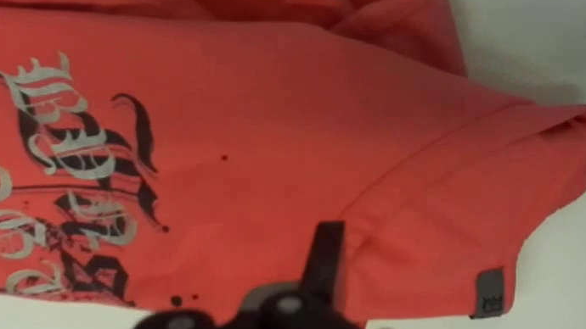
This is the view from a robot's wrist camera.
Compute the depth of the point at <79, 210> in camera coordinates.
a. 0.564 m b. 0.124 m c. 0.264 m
c

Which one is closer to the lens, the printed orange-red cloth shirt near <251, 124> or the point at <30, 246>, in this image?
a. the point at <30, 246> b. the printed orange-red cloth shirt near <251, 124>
b

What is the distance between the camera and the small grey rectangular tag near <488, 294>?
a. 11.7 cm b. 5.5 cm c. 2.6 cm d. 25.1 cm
d

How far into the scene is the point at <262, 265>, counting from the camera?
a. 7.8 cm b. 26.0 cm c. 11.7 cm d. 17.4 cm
b

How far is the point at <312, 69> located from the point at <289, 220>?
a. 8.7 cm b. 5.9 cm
b

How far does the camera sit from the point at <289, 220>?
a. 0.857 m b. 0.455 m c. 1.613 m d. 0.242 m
d

